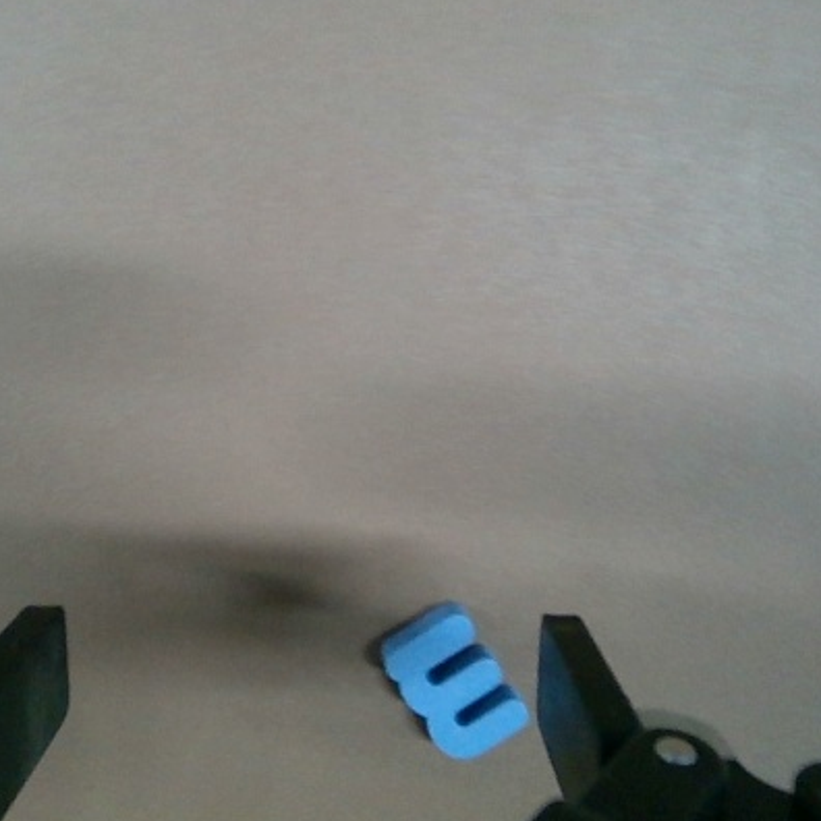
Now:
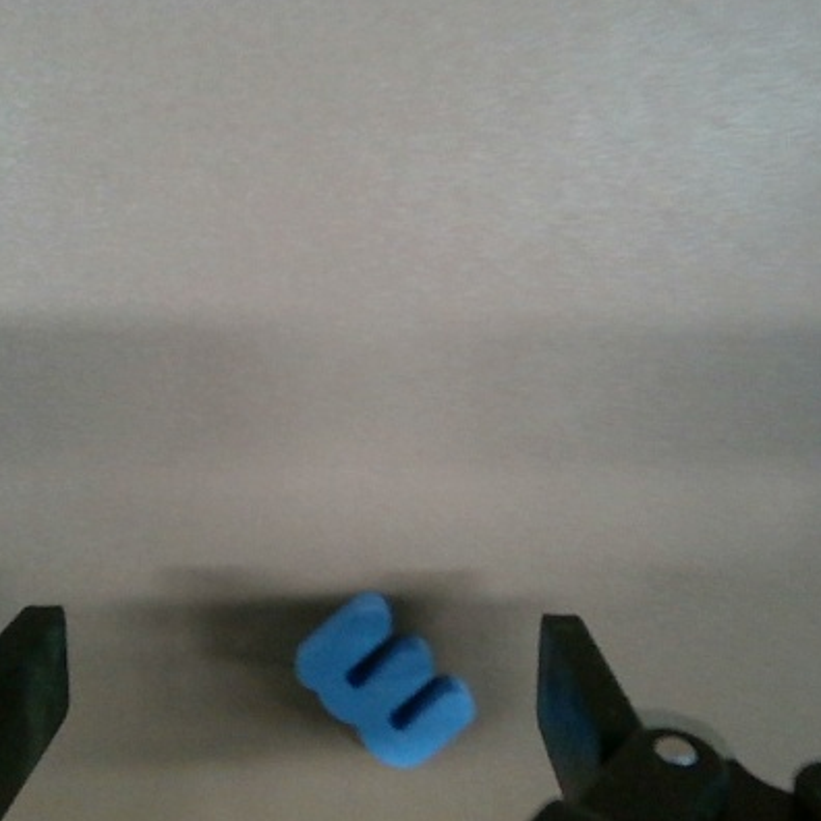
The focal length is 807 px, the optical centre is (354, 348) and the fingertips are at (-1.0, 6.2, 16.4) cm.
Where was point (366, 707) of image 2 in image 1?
[437, 702]
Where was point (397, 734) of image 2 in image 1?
[459, 729]
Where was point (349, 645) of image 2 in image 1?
[434, 650]
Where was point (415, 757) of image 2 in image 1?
[471, 751]
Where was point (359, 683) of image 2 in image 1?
[437, 681]
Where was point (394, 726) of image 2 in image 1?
[459, 722]
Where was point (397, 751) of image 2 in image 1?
[456, 744]
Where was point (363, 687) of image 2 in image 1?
[440, 685]
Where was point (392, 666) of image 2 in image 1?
[469, 671]
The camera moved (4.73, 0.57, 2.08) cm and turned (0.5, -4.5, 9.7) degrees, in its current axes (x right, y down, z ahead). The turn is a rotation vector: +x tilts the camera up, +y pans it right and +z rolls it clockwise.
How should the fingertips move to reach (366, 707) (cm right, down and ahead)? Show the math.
Match in image 1: (437, 702)
Lens distortion: small
Corrected for the turn = (437, 702) rotated by (-0.5, 4.5, -9.7) degrees = (562, 691)
Shift in x = 562 − 366 = 196 px
Pixels from centre = 562 − 354 = 208 px
Depth = (focal length × move right − pixels from centre × move ahead) ÷ shift = (807 × 4.73 − 208 × 2.08) ÷ 196 = (3817.11 − 432.64) ÷ 196 = 3384.47 ÷ 196 = 17.3 cm
Right of the camera = (x − centre x) × depth ÷ focal length = (366 − 354) × 17.3 ÷ 807 = 0.3 cm
Down from the camera = (y − centre y) × depth ÷ focal length = (707 − 348) × 17.3 ÷ 807 = 7.7 cm
From the fingertips = (right, down, depth) − fingertips = (0.3, 7.7, 17.3) − (-1.0, 6.2, 16.4) = (1.3, 1.5, 0.9) cm
Would the fingertips close on that exact spot? maybe
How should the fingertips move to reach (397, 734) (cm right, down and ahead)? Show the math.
Match in image 1: (459, 729)
Lens distortion: small
Corrected for the turn = (459, 729) rotated by (-0.5, 4.5, -9.7) degrees = (590, 715)
Shift in x = 590 − 397 = 193 px
Pixels from centre = 590 − 354 = 236 px
Depth = (focal length × move right − pixels from centre × move ahead) ÷ shift = (807 × 4.73 − 236 × 2.08) ÷ 193 = (3817.11 − 490.88) ÷ 193 = 3326.23 ÷ 193 = 17.2 cm
Right of the camera = (x − centre x) × depth ÷ focal length = (397 − 354) × 17.2 ÷ 807 = 0.9 cm
Down from the camera = (y − centre y) × depth ÷ focal length = (734 − 348) × 17.2 ÷ 807 = 8.2 cm
From the fingertips = (right, down, depth) − fingertips = (0.9, 8.2, 17.2) − (-1.0, 6.2, 16.4) = (1.9, 2.0, 0.8) cm
Would the fingertips close on that exact spot? no
